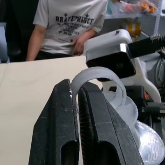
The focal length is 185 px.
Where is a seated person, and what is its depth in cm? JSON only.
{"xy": [68, 10], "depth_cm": 109.1}
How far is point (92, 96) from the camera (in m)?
0.08
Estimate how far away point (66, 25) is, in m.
1.15
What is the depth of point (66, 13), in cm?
110.0
